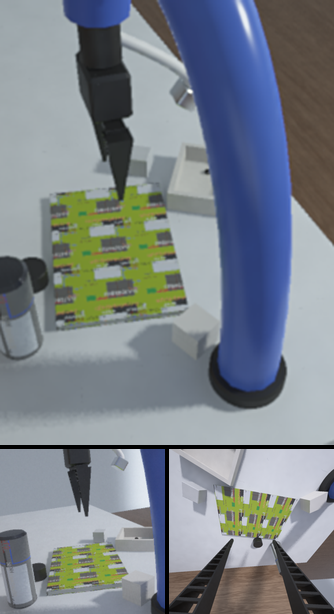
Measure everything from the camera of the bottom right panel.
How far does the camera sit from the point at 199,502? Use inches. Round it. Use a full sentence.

The estimated depth of the point at 199,502 from the camera is 7 in.

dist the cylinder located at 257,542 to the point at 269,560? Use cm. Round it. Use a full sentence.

The segment joining the cylinder located at 257,542 and the point at 269,560 has a length of 22 cm.

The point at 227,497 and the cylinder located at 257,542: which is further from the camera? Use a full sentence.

Measured from the camera, the farther of the point at 227,497 and the cylinder located at 257,542 is the cylinder located at 257,542.

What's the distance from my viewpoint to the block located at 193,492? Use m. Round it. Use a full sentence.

In camera coordinates, the block located at 193,492 has a depth of 0.15 m.

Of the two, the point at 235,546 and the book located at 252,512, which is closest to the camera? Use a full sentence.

The point at 235,546 and the book located at 252,512 differ in depth, and the closer of them is the book located at 252,512.

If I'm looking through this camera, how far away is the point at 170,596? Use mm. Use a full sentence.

The estimated depth of the point at 170,596 from the camera is 461 mm.

